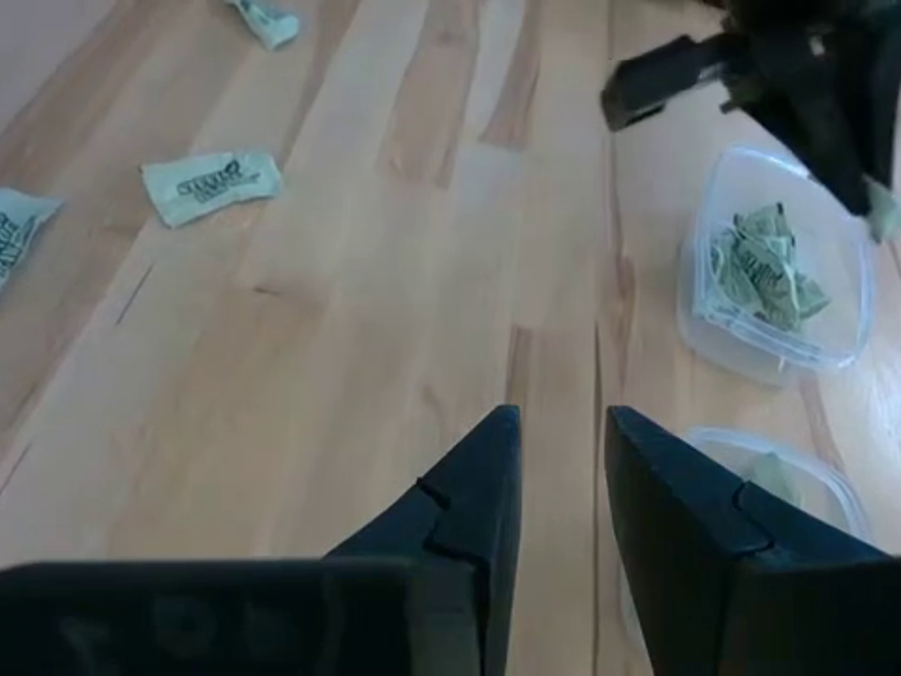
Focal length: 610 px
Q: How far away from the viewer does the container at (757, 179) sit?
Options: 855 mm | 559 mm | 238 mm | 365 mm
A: 365 mm
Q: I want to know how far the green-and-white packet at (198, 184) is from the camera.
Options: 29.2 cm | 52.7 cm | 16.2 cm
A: 29.2 cm
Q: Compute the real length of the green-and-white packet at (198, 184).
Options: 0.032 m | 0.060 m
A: 0.060 m
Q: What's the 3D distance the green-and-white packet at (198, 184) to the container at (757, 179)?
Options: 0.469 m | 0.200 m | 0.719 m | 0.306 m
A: 0.306 m
